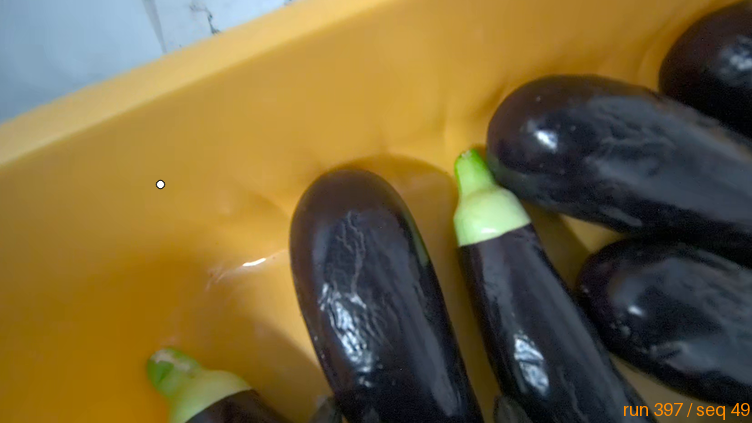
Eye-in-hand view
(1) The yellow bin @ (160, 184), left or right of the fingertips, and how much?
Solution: 0.065 m left
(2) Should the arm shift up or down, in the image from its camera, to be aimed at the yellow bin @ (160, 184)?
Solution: Up
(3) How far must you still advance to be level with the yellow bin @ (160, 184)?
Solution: 0.013 m
